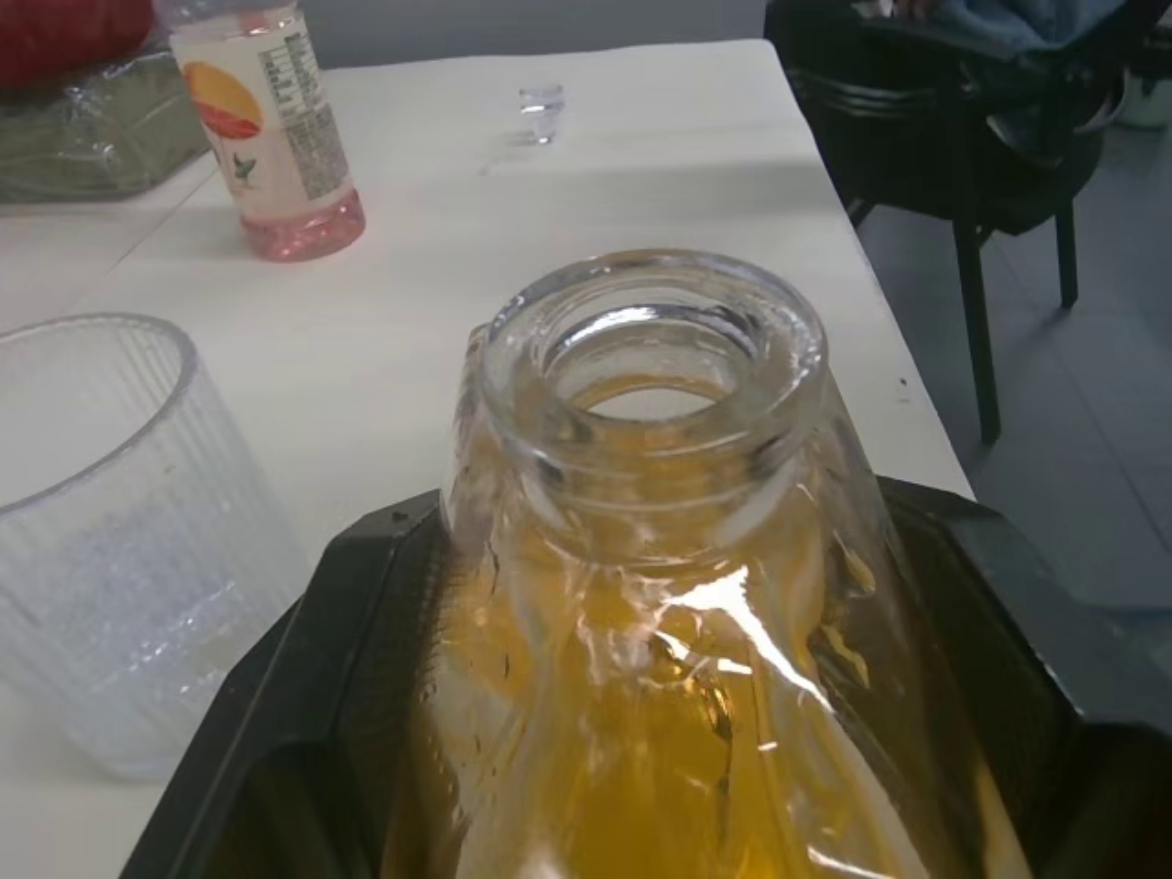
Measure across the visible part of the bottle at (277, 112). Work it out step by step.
True span ≈ 5.9 cm
Edges: (210, 140), (322, 95)
Span in the image = √((322 − 210)² + (140 − 95)²) = 121 px
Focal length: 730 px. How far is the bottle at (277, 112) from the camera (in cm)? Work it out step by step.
Depth = focal length × true span ÷ span in the image = 730 × 5.9 ÷ 121 = 35.6 cm
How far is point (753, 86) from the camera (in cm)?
52.9
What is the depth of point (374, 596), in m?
0.070
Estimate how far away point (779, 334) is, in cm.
8.3
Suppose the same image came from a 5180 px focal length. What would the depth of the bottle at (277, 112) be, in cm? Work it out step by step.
Depth = focal length × true span ÷ span in the image = 5180 × 5.9 ÷ 121 = 252.6 cm
